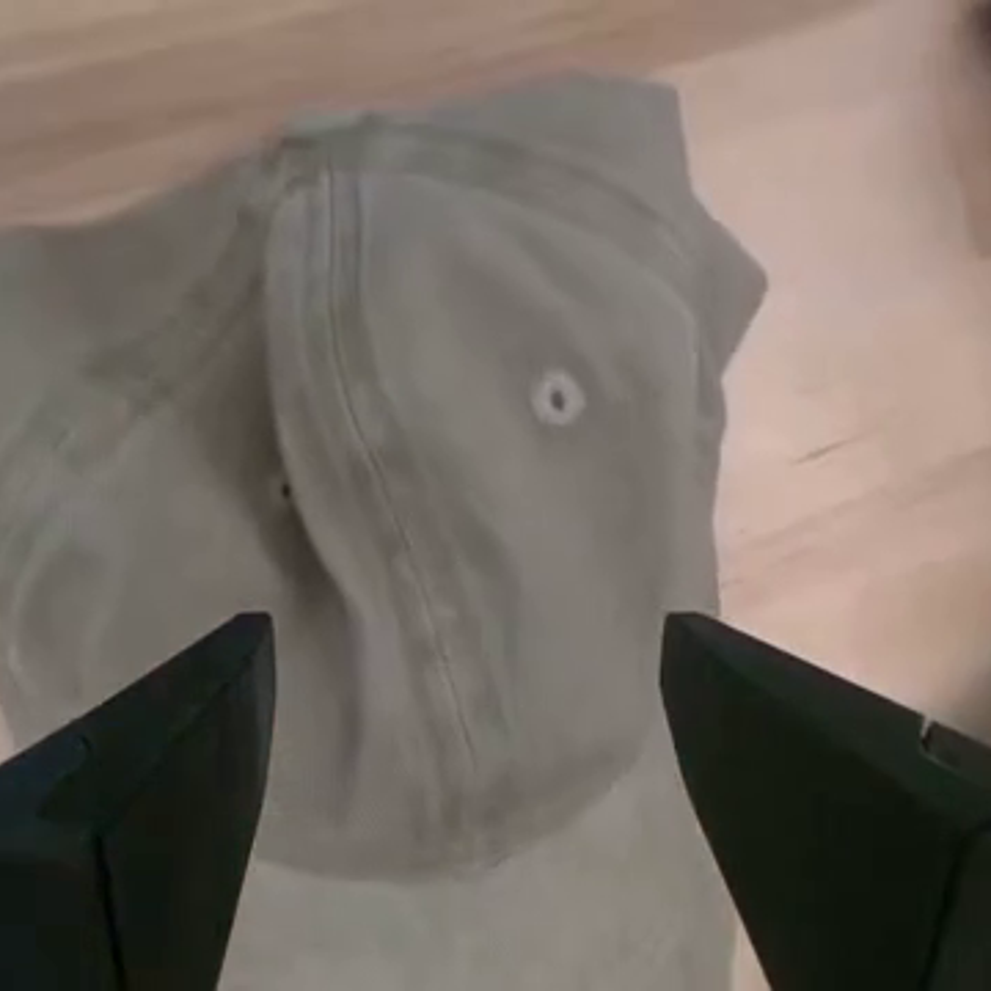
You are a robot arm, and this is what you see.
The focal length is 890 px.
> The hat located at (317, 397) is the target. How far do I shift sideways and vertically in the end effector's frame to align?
2.3 centimetres to the left, then 2.1 centimetres up
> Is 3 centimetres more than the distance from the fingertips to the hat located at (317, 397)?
nope
